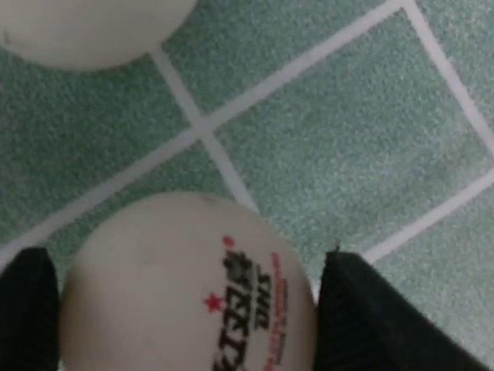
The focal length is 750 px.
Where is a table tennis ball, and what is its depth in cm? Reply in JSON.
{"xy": [189, 317], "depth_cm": 10.2}
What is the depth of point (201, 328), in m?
0.10
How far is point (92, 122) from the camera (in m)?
0.13
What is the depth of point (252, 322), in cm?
10.4
